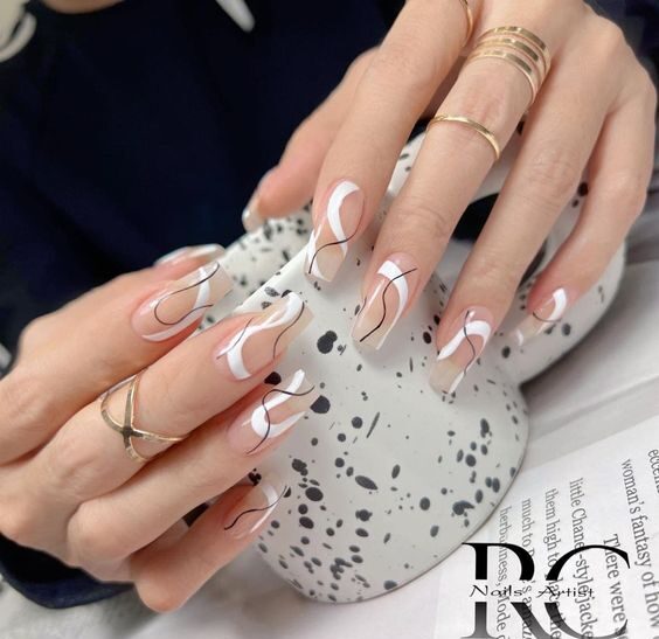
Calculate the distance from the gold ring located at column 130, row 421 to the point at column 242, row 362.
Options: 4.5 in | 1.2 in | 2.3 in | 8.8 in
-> 1.2 in
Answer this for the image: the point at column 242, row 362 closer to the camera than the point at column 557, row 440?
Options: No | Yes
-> Yes
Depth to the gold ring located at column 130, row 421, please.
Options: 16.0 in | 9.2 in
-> 9.2 in
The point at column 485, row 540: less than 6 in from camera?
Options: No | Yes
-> No
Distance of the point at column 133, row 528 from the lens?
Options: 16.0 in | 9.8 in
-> 9.8 in
